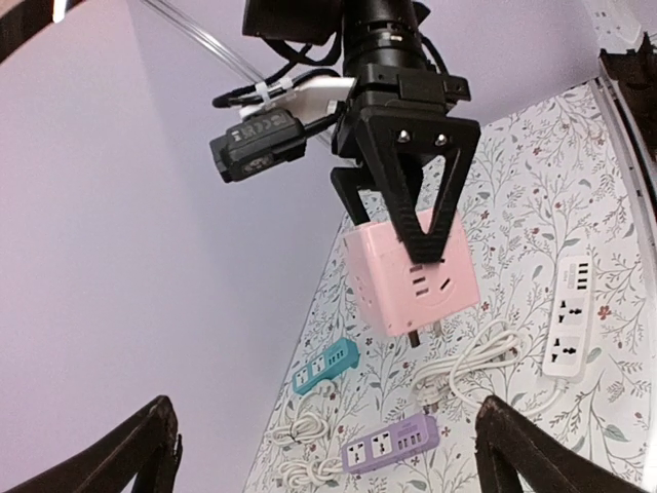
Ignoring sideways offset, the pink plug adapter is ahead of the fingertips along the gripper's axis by 0.087 m.
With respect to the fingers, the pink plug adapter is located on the right.
